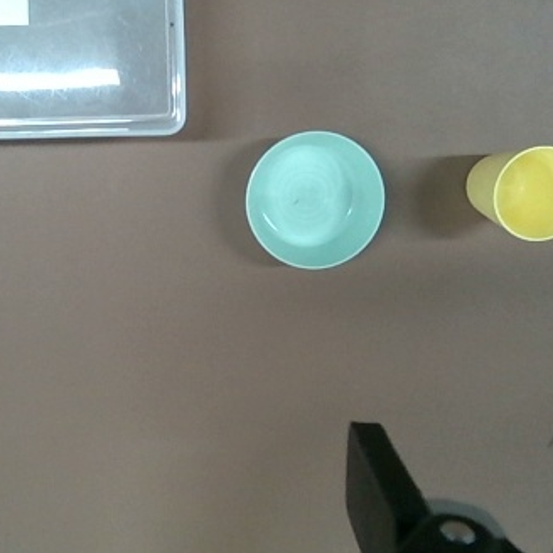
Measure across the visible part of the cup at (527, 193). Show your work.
Physical size ≈ 7.5 cm
Opposite edges: (527, 149), (527, 240)
Size in pixels = 240 − 149 = 91 px
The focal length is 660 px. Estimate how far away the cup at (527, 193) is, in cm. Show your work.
Distance = focal length × physical size / size in pixels = 660 × 7.5 / 91 = 54.4 cm
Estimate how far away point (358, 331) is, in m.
0.626
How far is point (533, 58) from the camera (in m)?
0.589
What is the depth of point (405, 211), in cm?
61.0
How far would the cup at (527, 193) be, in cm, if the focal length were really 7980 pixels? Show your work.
Distance = focal length × physical size / size in pixels = 7980 × 7.5 / 91 = 657.7 cm
